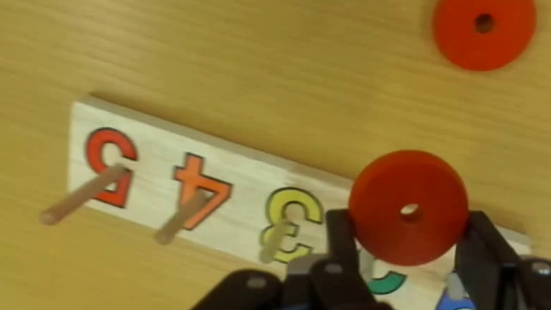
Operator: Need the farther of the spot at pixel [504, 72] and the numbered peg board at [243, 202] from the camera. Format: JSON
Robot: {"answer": "numbered peg board at [243, 202]"}
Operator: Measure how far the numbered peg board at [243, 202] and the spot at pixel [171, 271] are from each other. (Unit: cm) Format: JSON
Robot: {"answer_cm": 6.9}
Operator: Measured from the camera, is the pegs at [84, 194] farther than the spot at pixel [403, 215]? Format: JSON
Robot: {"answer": true}
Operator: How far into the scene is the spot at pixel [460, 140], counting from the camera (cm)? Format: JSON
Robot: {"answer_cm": 21.8}
